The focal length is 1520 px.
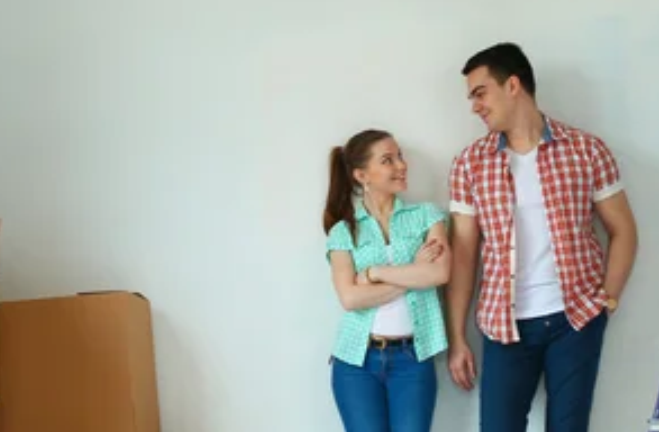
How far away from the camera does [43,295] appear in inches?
188

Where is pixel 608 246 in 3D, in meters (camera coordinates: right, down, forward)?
(0.85, 0.09, 4.62)

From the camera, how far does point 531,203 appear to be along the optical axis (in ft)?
14.9

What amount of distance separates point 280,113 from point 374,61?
0.34 metres

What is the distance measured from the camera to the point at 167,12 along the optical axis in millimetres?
4870

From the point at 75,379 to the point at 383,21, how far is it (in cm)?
148

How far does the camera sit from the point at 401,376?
14.8 ft

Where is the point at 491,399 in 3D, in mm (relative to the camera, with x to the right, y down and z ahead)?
(481, 544, 4479)

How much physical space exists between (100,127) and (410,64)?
1001 millimetres

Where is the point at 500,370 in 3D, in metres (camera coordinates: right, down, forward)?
(0.51, 0.46, 4.46)

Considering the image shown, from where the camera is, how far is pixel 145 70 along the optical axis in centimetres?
485

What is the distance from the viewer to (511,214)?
4.50m

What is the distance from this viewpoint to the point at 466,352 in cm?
458

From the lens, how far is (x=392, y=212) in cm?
464

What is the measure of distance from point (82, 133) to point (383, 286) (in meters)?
1.11

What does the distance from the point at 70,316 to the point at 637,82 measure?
1.89 m

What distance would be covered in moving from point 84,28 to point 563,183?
5.25 feet

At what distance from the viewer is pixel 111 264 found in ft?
15.7
